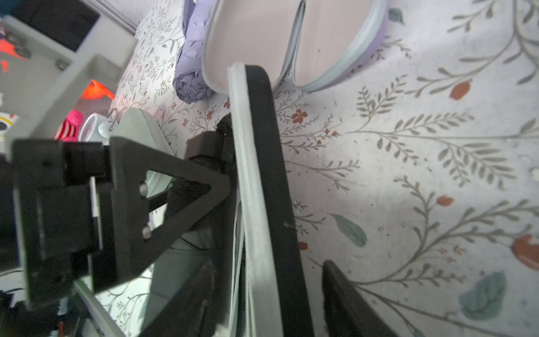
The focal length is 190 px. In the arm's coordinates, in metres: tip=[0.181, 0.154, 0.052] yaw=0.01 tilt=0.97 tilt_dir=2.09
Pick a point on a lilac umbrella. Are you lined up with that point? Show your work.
Lilac umbrella: pixel (192, 67)
Where the gripper would land if lowered straight down: (308, 263)
Gap right in the image ≈ -0.116 m
Gap up in the image ≈ 0.195 m
Image right, in the arm's axes = (cos(yaw), sin(yaw)) = (cos(0.01), sin(0.01)) = (1.000, 0.010)
Image up, in the arm's axes = (-sin(yaw), cos(yaw)) = (-0.010, 1.000)
Move = gap right · image right + gap up · image up = -0.116 · (1.000, 0.010) + 0.195 · (-0.010, 1.000) = (-0.118, 0.194) m
Target = tip + move = (0.181, 0.154) + (-0.118, 0.194) = (0.063, 0.348) m
Length of the move = √((-0.118)² + 0.194²) = 0.227 m
Lined up (within 0.02 m)? 0.227 ≥ 0.02, so no
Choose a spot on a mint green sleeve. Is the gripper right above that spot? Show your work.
Mint green sleeve: pixel (137, 125)
Where the gripper would land if lowered straight down: (308, 263)
Gap right in the image ≈ -0.240 m
Gap up in the image ≈ 0.160 m
Image right, in the arm's axes = (cos(yaw), sin(yaw)) = (cos(0.01), sin(0.01)) = (1.000, 0.010)
Image up, in the arm's axes = (-sin(yaw), cos(yaw)) = (-0.010, 1.000)
Move = gap right · image right + gap up · image up = -0.240 · (1.000, 0.010) + 0.160 · (-0.010, 1.000) = (-0.242, 0.158) m
Target = tip + move = (0.181, 0.154) + (-0.242, 0.158) = (-0.061, 0.312) m
Length of the move = √((-0.242)² + 0.158²) = 0.289 m
Lined up (within 0.02 m)? 0.289 ≥ 0.02, so no
